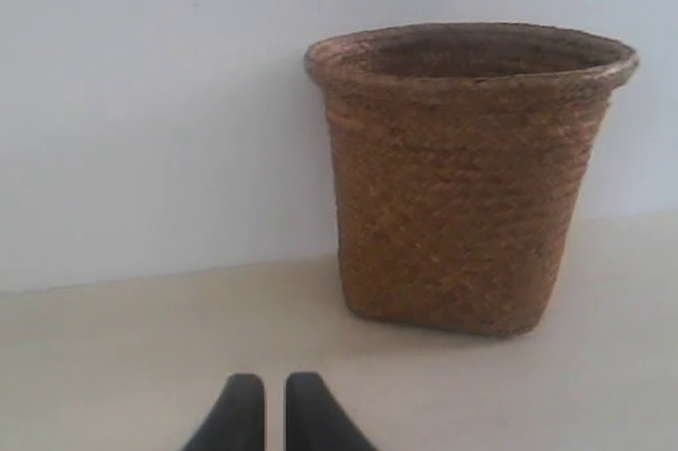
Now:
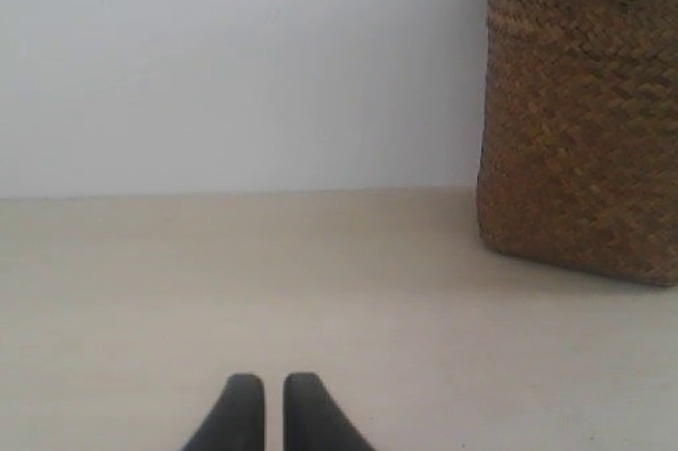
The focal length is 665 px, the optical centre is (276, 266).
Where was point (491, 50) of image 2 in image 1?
[333, 142]
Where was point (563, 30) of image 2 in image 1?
[386, 128]
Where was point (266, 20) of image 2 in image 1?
[126, 123]
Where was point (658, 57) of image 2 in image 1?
[466, 148]
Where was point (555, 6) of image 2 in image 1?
[377, 108]
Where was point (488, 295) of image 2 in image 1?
[357, 363]
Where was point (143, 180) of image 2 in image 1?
[18, 281]
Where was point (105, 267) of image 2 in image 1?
out of view
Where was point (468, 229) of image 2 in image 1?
[336, 298]
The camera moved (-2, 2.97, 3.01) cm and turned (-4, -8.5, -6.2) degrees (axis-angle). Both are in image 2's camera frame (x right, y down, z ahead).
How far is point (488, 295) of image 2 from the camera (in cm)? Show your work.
Same point in image 1: (357, 363)
Lens distortion: small
Without the rotation = (357, 363) rotated by (4, 8.5, 6.2) degrees = (450, 332)
Disparity in x = 450 - 488 = -38 px
Pixels from centre = 450 - 276 = 174 px
Depth = (focal length · move right - pixels from centre · move ahead) / disparity = (665 · (-2) - 174 · 3.01) / (-38) = (-1330 - 523.74) / (-38) = -1853.74 / (-38) = 48.8 cm
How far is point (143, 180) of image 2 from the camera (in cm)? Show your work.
Same point in image 1: (18, 281)
Lens distortion: small
Without the rotation = (18, 281) rotated by (4, 8.5, 6.2) degrees = (128, 213)
Disparity in y = 213 - 180 = 33 px
Pixels from centre = 213 - 266 = -53 px
Depth = (focal length · move down - pixels from centre · move ahead) / disparity = (665 · 2.97 - (-53) · 3.01) / 33 = (1975.05 - (-159.53)) / 33 = 2134.58 / 33 = 64.7 cm
